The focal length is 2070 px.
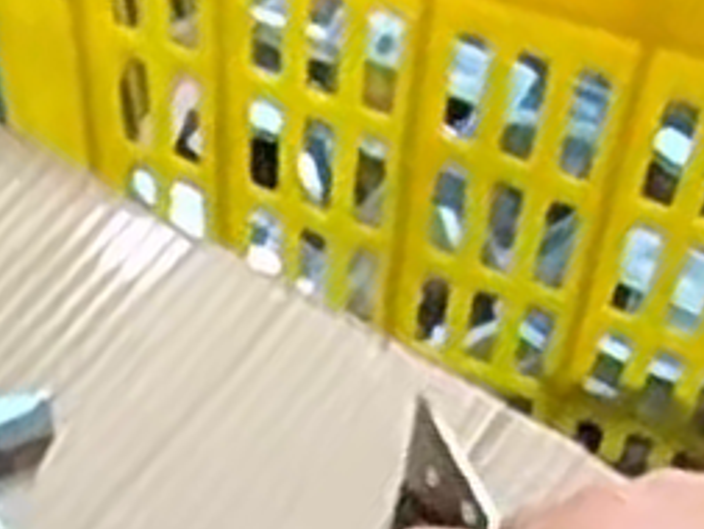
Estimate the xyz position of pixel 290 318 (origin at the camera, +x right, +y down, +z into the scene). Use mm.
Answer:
(-17, 15, 570)

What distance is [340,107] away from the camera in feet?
2.21

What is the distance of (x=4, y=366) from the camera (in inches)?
21.99

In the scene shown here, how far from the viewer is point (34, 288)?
57.3cm

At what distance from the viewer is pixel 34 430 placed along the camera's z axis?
0.53 metres

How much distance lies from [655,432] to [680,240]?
0.385 ft

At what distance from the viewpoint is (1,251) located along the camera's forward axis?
22.72 inches

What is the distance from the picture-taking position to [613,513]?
1.495ft

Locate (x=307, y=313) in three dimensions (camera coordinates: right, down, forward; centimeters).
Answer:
(-1.2, 1.3, 57.1)

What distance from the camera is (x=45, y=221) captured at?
0.58m

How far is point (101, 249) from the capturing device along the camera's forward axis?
22.76 inches

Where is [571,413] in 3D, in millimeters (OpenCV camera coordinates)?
(82, 55, 768)

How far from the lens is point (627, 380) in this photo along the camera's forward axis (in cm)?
73.5
